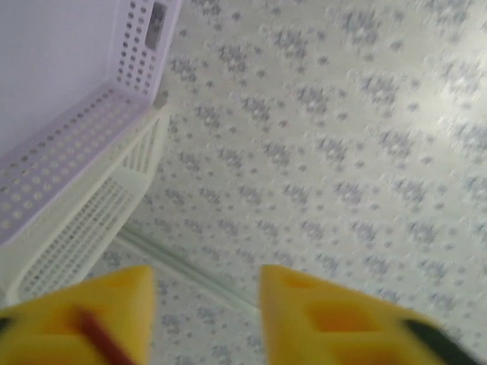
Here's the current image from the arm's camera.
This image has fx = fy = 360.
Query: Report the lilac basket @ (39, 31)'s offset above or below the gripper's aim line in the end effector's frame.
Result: up 2.7 cm
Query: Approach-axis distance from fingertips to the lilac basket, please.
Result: 29.9 cm
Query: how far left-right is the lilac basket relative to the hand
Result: left 16.6 cm
